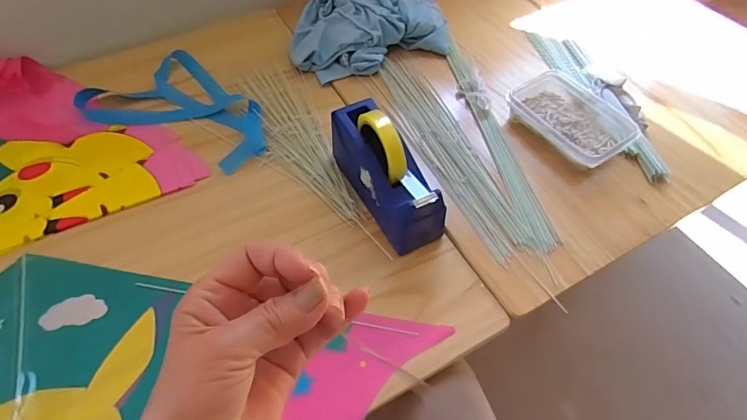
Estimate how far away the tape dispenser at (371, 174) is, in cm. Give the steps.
Edge pixels: (339, 108), (431, 243)
Physical span ≈ 21.7 cm
Span in the image = √((431 - 339)² + (243 - 108)²) = 163 px
Focal length ≈ 440 px
Distance = focal length · physical span / span in the image = 440 · 21.7 / 163 = 58.6 cm
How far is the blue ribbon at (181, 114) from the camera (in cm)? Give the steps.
Edge pixels: (82, 88), (255, 156)
Physical span ≈ 30.8 cm
Span in the image = √((255 - 82)² + (156 - 88)²) = 186 px
Distance = focal length · physical span / span in the image = 440 · 30.8 / 186 = 72.9 cm
